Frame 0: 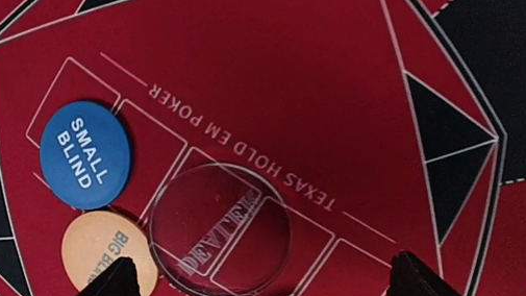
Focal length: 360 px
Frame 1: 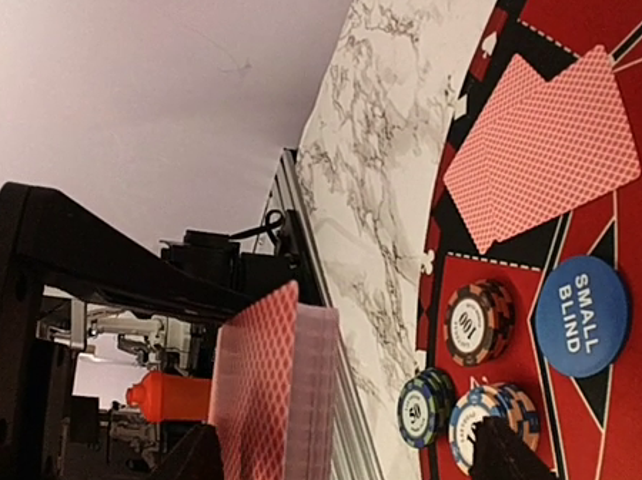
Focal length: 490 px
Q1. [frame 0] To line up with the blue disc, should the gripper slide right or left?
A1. left

